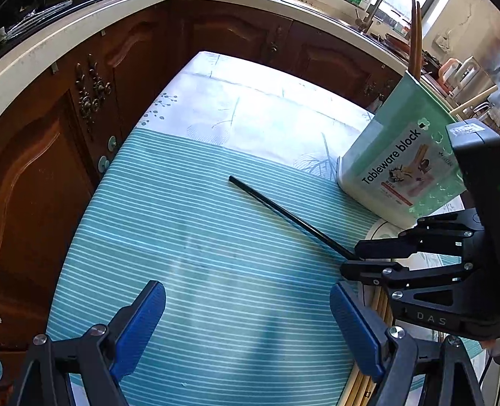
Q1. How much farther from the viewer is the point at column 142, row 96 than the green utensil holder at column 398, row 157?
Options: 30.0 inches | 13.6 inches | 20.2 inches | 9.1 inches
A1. 13.6 inches

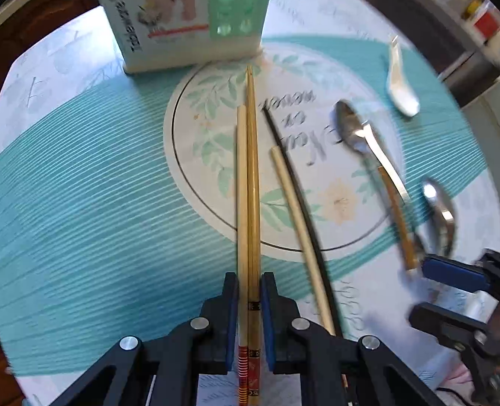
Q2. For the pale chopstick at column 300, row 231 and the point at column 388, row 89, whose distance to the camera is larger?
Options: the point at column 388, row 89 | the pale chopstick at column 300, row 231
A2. the point at column 388, row 89

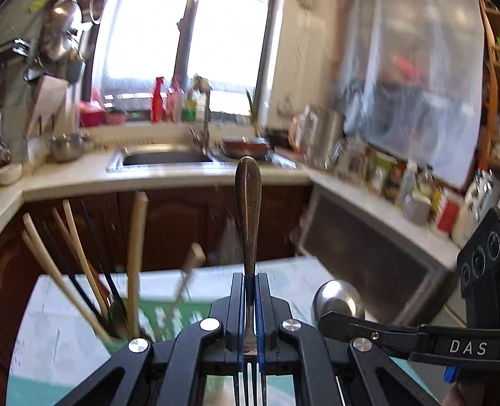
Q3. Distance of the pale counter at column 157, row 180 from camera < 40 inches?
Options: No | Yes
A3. Yes

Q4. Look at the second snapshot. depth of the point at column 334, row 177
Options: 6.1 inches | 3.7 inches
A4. 6.1 inches

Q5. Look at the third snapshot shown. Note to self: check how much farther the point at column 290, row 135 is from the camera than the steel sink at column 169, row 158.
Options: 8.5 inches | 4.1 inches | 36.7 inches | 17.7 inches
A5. 8.5 inches

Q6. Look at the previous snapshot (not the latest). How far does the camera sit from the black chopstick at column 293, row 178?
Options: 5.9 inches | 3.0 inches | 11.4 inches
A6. 5.9 inches

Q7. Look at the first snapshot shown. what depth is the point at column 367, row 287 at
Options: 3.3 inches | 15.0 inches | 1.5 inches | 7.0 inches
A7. 7.0 inches

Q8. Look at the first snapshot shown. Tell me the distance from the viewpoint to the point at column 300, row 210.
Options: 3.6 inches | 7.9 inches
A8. 7.9 inches

